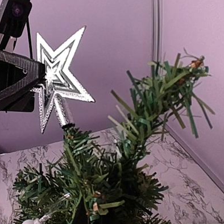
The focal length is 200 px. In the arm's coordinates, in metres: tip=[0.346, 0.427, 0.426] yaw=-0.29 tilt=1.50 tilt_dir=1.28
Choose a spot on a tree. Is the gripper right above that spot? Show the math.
Tree: at (103, 186)
Where the gripper would land: (94, 201)
Error right in the image ~ 0.005 m
Error up in the image ~ -0.002 m
Image right, in the arm's axes = (cos(yaw), sin(yaw)) = (cos(-0.29), sin(-0.29)) = (0.958, -0.286)
Image up, in the arm's axes = (-sin(yaw), cos(yaw)) = (0.286, 0.958)
Move = error right * image right + error up * image up = 0.005 * (0.958, -0.286) + (-0.002) * (0.286, 0.958) = (0.004, -0.003) m
New position = tip + move = (0.346, 0.427) + (0.004, -0.003) = (0.350, 0.424) m
Distance to move = sqrt(0.004**2 + (-0.003)**2) = 0.005 m
Lined up (within 0.02 m)? 0.005 < 0.02, so yes
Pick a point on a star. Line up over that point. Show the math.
Star: at (58, 76)
Where the gripper would land: (94, 201)
Error right in the image ~ -0.024 m
Error up in the image ~ 0.087 m
Image right, in the arm's axes = (cos(yaw), sin(yaw)) = (cos(-0.29), sin(-0.29)) = (0.958, -0.286)
Image up, in the arm's axes = (-sin(yaw), cos(yaw)) = (0.286, 0.958)
Move = error right * image right + error up * image up = -0.024 * (0.958, -0.286) + 0.087 * (0.286, 0.958) = (0.002, 0.090) m
New position = tip + move = (0.346, 0.427) + (0.002, 0.090) = (0.348, 0.517) m
Distance to move = sqrt(0.002**2 + 0.090**2) = 0.090 m
Already lined up (within 0.02 m)? 0.090 >= 0.02, so no
